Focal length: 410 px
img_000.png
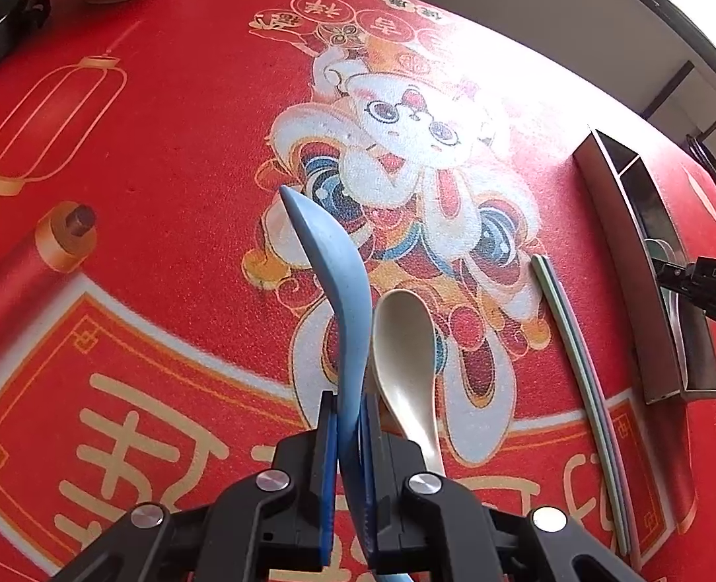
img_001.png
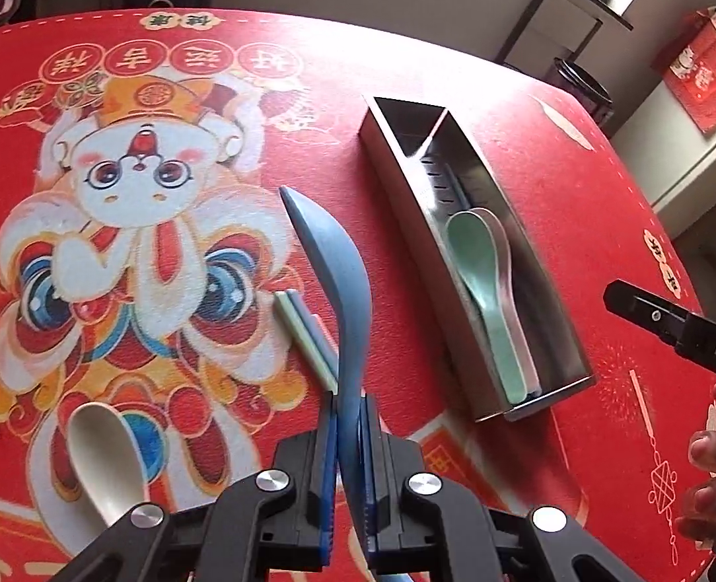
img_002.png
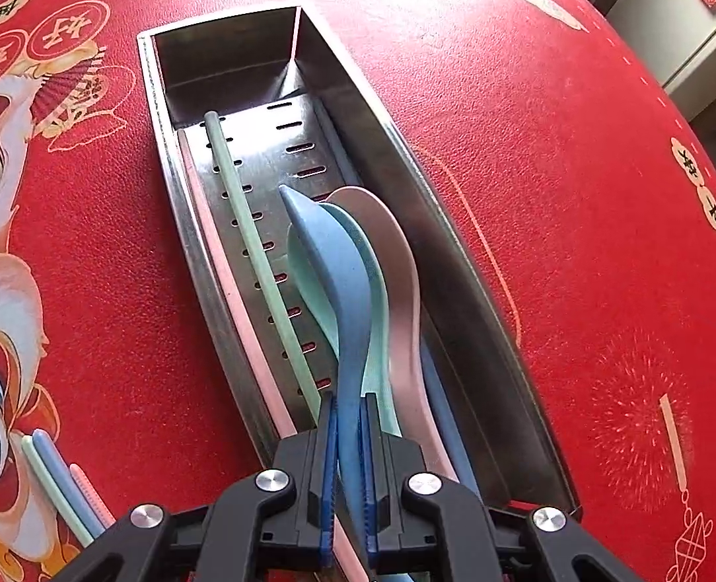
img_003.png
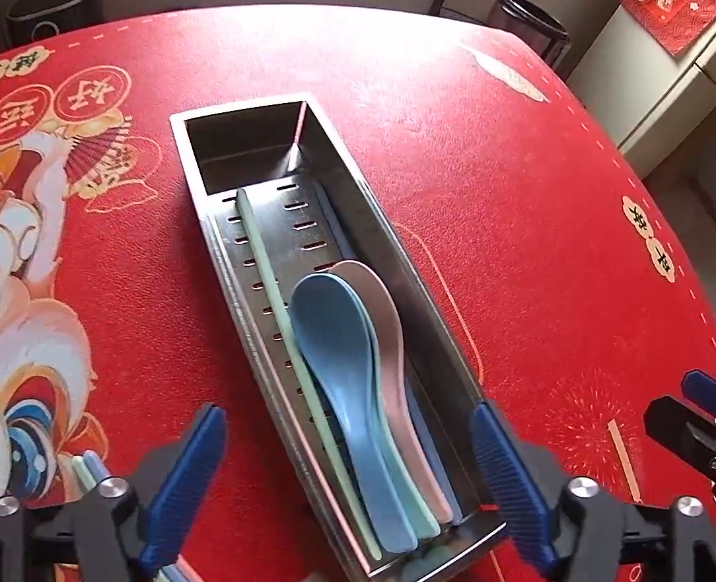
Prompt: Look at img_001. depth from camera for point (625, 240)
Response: Seen from the camera, point (625, 240) lies at a depth of 44.6 centimetres.

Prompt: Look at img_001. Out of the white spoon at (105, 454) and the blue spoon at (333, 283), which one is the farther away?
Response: Seen from the camera, of the white spoon at (105, 454) and the blue spoon at (333, 283) the further one is the white spoon.

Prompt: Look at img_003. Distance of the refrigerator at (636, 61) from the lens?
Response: The refrigerator at (636, 61) has a depth from the camera of 118.7 centimetres.

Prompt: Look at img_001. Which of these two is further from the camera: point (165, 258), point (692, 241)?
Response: Comparing how far point (165, 258) and point (692, 241) are from the camera, the farther is point (692, 241).

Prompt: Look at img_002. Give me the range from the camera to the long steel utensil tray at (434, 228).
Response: From the look of it, the long steel utensil tray at (434, 228) is 15.1 centimetres from the camera.

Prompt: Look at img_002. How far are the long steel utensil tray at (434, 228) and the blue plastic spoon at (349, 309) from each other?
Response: The distance from the long steel utensil tray at (434, 228) to the blue plastic spoon at (349, 309) is 5.7 centimetres.

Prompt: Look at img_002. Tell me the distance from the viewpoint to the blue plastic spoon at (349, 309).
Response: The blue plastic spoon at (349, 309) appears at a camera distance of 11.3 centimetres.

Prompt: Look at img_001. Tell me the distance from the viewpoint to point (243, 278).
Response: From where the picture was taken, point (243, 278) is about 24.6 centimetres away.

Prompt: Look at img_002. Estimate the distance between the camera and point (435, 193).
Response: The picture puts point (435, 193) at a depth of 15.3 centimetres.

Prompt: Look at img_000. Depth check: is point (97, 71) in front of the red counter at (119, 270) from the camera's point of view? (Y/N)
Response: N

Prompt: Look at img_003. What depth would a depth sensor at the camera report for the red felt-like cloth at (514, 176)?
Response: The distance from the camera to the red felt-like cloth at (514, 176) comes out to 33.8 centimetres.

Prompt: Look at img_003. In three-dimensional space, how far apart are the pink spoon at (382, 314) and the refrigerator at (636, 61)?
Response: The direct distance between the pink spoon at (382, 314) and the refrigerator at (636, 61) works out to 178.6 centimetres.

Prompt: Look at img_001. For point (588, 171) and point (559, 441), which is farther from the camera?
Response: Comparing point (559, 441) and point (588, 171), the more distant object is point (588, 171).

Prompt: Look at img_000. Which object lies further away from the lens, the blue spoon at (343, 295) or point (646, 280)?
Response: Checking the blue spoon at (343, 295) against point (646, 280), the farther from the camera turns out to be point (646, 280).

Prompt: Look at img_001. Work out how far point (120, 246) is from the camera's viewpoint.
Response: The distance from the camera to point (120, 246) is 22.6 centimetres.

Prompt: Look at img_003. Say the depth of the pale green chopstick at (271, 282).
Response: Relative to the camera, the pale green chopstick at (271, 282) sits at a depth of 22.5 centimetres.

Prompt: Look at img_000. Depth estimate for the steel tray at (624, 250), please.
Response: Measured from the camera, the steel tray at (624, 250) is 29.7 centimetres away.

